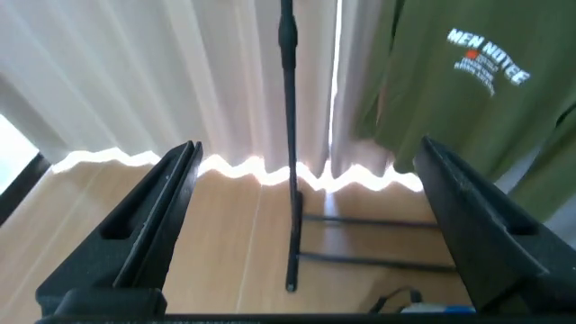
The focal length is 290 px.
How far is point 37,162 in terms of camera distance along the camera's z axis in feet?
4.504

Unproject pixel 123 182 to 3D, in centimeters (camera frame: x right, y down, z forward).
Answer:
(-73.5, 9.2, 134.1)

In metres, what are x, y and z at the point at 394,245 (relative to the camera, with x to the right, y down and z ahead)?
(0.393, 0.294, 1.033)

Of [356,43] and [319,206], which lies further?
[319,206]

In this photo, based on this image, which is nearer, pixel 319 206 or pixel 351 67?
pixel 351 67

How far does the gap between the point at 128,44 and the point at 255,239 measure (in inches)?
30.02

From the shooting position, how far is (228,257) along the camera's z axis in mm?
1064

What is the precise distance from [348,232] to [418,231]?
0.251 metres

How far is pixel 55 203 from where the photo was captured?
131.3 centimetres

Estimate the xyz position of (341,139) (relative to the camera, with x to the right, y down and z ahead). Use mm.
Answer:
(200, -78, 1015)

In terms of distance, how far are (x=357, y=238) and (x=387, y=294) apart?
20.4 centimetres

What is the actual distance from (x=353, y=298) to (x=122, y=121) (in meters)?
1.082

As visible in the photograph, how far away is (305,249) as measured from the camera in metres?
1.035

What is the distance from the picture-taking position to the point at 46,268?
1.151 m

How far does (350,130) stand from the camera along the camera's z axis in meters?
0.980

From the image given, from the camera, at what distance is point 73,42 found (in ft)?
2.915

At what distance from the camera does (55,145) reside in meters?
1.356

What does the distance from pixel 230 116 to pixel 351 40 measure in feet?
1.635

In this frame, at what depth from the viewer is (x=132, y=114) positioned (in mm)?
1124

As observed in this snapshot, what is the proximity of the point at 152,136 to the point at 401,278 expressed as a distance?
1.090 meters

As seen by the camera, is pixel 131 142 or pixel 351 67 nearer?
pixel 351 67
